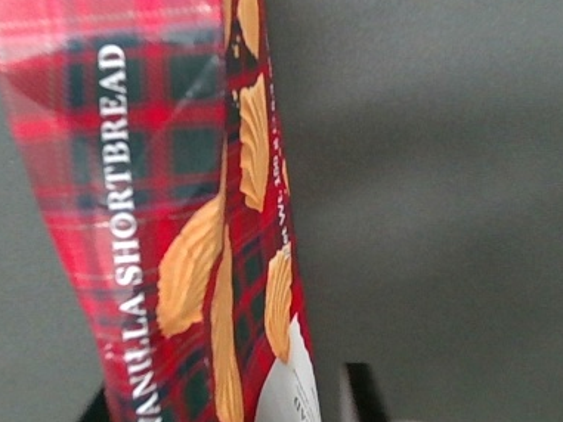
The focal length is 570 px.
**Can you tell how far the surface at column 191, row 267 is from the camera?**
Around 96 mm

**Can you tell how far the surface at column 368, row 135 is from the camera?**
Around 183 mm

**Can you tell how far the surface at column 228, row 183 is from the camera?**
Around 115 mm

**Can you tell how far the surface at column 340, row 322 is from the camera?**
Around 201 mm

